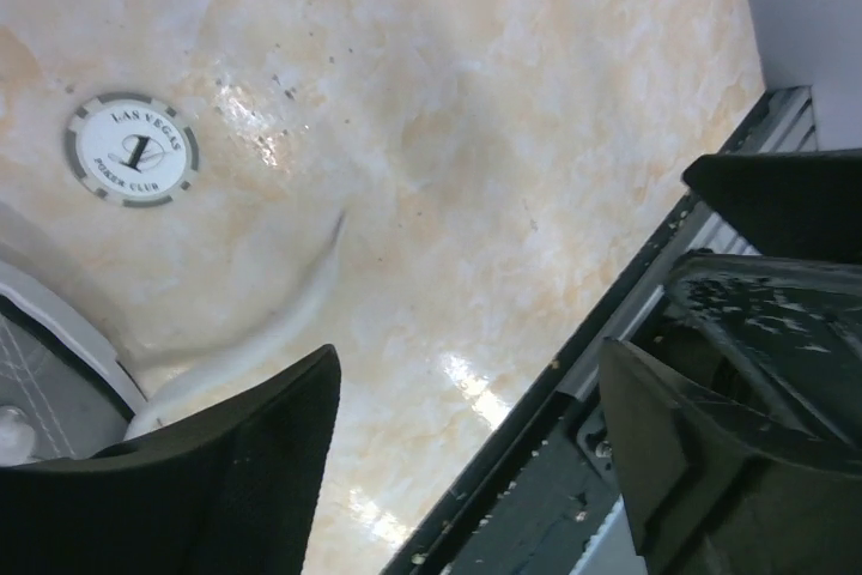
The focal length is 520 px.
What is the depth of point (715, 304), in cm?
12.6
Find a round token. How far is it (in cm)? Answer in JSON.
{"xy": [129, 140], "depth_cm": 18.1}
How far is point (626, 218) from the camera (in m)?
0.367
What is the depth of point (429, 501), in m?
0.302
